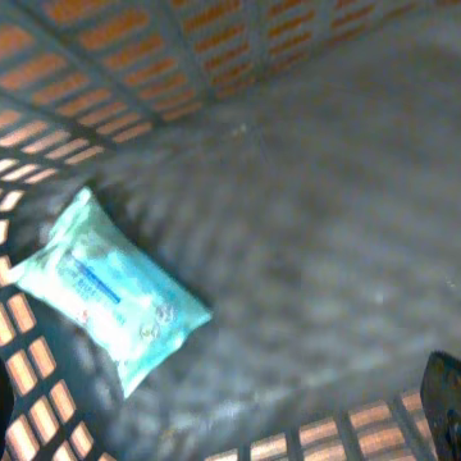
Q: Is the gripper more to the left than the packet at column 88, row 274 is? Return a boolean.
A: false
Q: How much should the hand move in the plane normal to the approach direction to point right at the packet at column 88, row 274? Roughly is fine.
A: To line the gripper up with the packet at column 88, row 274 in its own frame, it should move 9 cm to the left and 7 cm down.
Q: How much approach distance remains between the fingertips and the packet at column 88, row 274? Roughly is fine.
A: Counting only the direction the gripper points, the packet at column 88, row 274 is ahead of the jaw tips by 16 cm.
